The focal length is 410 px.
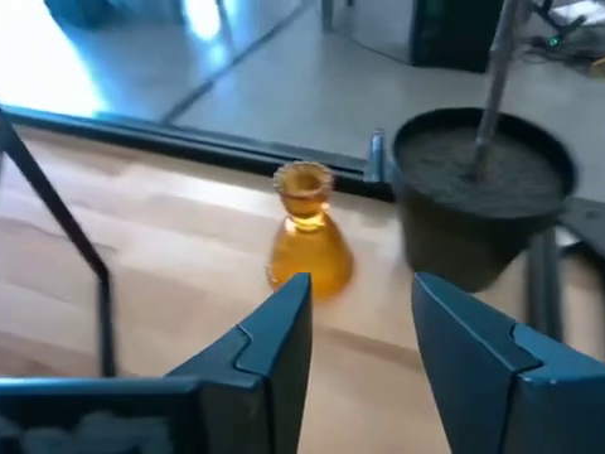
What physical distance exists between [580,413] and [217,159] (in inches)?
16.32

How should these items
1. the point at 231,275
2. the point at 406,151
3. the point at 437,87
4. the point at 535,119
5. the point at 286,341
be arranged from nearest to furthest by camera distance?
the point at 286,341 → the point at 406,151 → the point at 231,275 → the point at 535,119 → the point at 437,87

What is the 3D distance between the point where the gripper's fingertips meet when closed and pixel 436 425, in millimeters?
178

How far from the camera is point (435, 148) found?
0.299 meters

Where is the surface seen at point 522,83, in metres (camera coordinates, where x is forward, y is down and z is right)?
(2.242, -0.818, 1.258)

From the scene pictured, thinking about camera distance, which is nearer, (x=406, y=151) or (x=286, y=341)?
(x=286, y=341)

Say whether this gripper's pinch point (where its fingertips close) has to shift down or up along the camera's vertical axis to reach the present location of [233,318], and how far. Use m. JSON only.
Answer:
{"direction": "down", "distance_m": 0.049}

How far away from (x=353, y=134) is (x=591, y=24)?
1.865 metres

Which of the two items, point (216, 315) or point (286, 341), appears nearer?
point (286, 341)

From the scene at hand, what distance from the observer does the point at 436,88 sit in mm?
2245

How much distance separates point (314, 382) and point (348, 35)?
115.36 inches

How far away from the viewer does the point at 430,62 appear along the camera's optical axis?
7.955ft

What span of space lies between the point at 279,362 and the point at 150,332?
26.6cm

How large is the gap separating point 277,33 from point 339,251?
2.948 metres

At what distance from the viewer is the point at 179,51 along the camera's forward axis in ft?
9.090

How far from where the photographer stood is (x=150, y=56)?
2728 mm

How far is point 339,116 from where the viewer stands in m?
2.100

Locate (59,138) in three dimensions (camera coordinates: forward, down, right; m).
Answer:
(0.495, -0.104, -0.282)

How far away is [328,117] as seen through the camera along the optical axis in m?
2.095

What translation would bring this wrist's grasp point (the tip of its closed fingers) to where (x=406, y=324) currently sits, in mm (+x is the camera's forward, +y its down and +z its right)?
(181, 52, 56)

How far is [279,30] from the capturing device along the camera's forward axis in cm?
292.3

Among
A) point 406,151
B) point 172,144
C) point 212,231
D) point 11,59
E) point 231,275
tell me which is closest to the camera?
point 406,151

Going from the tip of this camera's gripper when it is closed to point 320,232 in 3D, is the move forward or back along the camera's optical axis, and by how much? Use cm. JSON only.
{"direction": "forward", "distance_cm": 19.0}

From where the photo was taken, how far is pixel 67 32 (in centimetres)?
310.8

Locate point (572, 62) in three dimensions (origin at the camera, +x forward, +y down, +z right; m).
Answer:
(2.378, -1.011, 1.661)

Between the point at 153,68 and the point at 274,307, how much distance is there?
286.2 cm

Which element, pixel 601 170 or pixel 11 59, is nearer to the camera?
pixel 601 170
